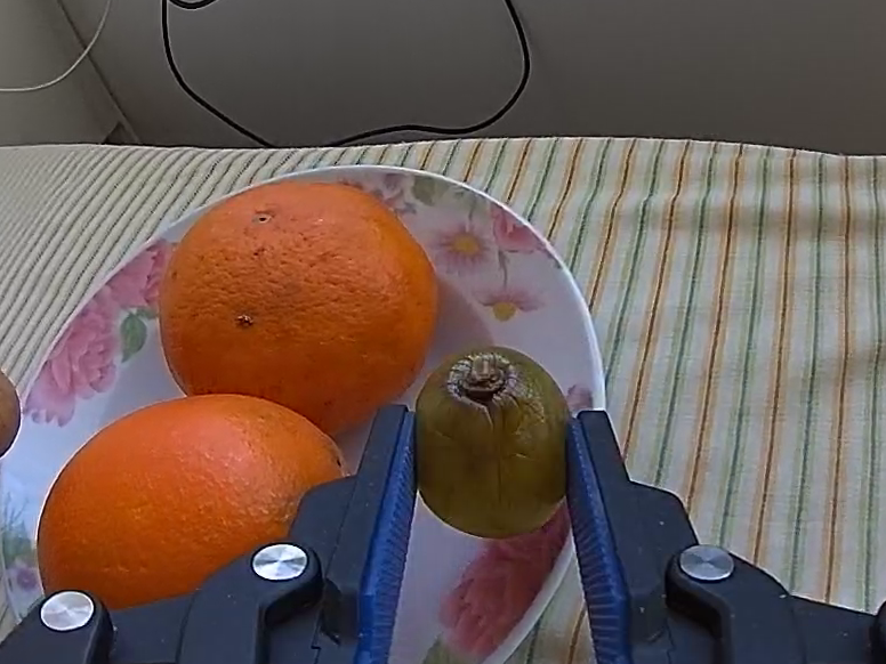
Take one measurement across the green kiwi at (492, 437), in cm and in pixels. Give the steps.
Actual size ≈ 3.4 cm
Endpoints: (492, 347), (492, 540)
Size in the image = 540 - 347 = 193 px
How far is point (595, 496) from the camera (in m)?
0.093
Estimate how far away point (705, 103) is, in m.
0.433
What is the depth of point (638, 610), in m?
0.071
